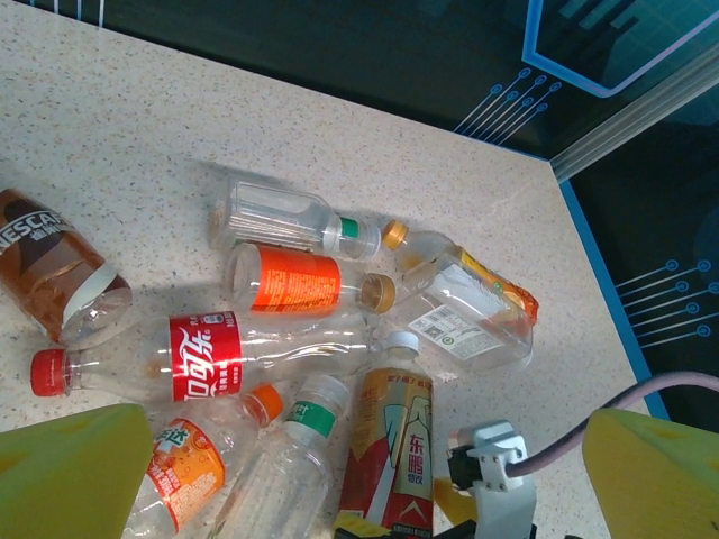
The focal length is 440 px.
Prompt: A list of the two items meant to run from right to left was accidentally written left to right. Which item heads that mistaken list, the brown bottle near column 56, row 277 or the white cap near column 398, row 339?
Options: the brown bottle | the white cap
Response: the brown bottle

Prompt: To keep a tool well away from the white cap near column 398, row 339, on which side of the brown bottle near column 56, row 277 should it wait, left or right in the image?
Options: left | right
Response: left

